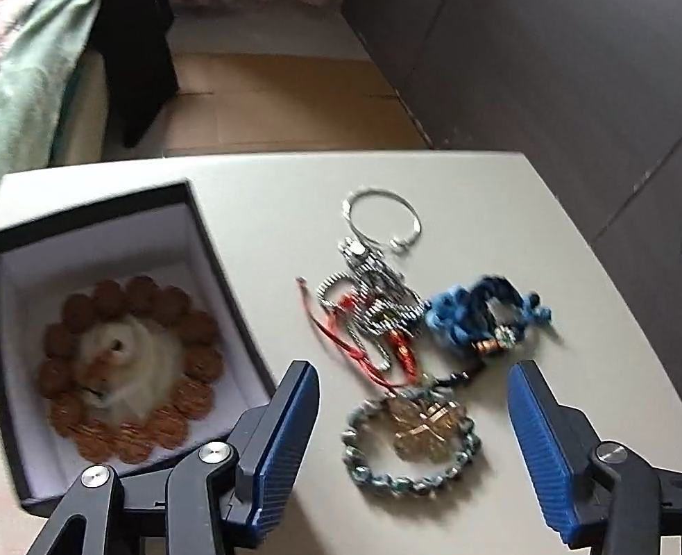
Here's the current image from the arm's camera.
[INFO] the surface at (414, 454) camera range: 20 cm
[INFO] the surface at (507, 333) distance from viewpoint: 23 cm
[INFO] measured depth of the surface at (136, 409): 16 cm
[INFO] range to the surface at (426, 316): 24 cm
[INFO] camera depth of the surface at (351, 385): 21 cm
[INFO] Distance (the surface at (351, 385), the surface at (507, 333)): 9 cm
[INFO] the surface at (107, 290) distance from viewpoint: 19 cm
